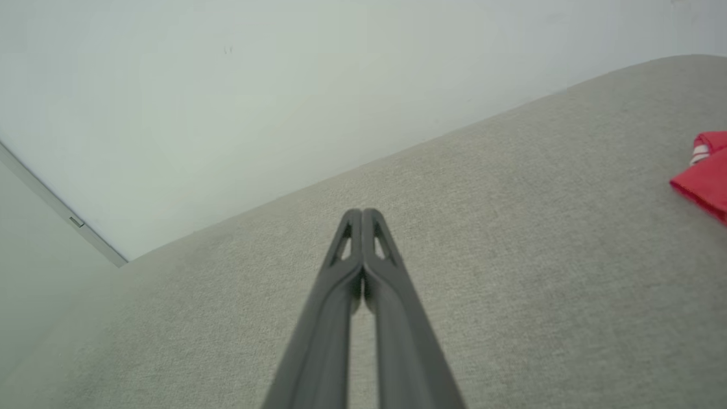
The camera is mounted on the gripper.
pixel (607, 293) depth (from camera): 19 centimeters.
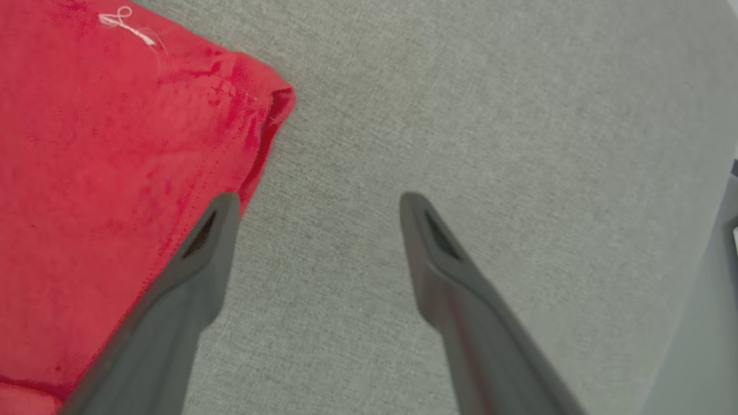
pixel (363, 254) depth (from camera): 21 centimeters.
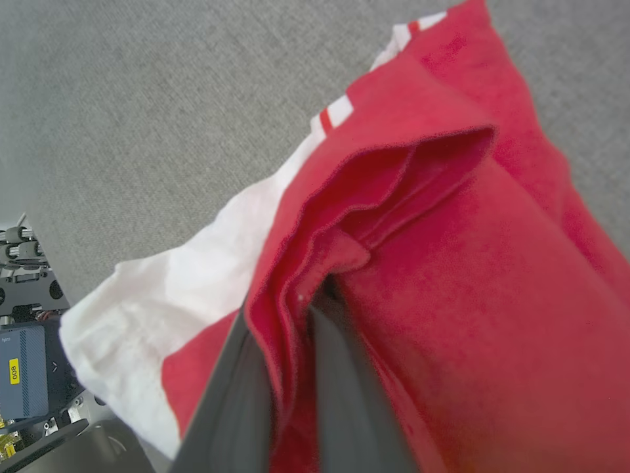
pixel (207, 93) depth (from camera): 13 centimeters.
